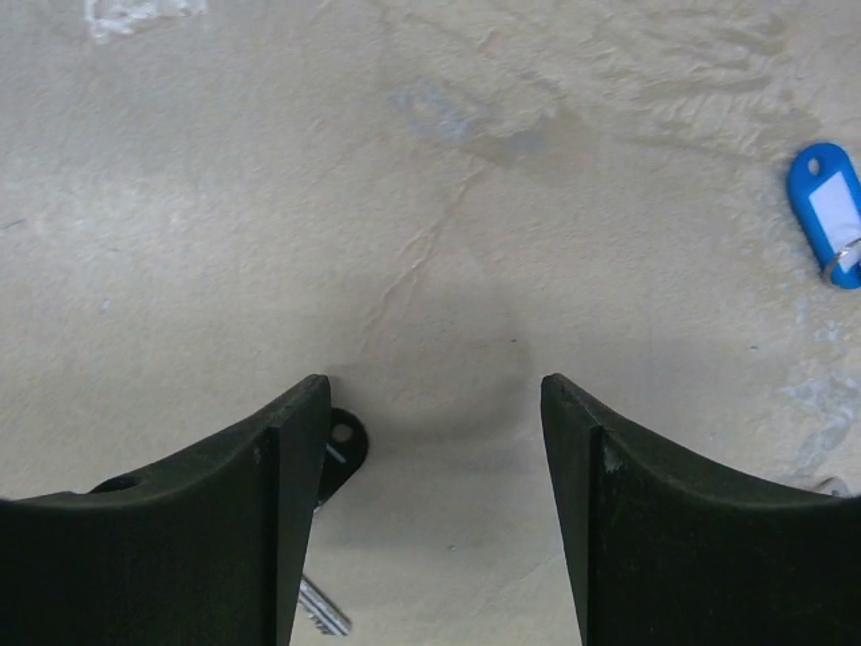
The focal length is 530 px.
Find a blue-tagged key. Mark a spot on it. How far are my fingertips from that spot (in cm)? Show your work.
Where the fingertips would meet: pixel (435, 386), depth: about 15.0 cm
Blue-tagged key: pixel (824, 187), depth: about 15.7 cm
Forward = object depth - fingertip depth = 15.7 - 15.0 = 0.7 cm
Right of the fingertips: about 11.7 cm
Down from the fingertips: about -5.9 cm
Straight-line distance = sqrt(forward^2 + right^2 + down^2) = sqrt(0.7^2 + 11.7^2 + (-5.9)^2) = 13.1 cm
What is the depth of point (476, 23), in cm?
13.8
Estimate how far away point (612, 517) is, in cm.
9.0
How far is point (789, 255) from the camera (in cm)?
16.4
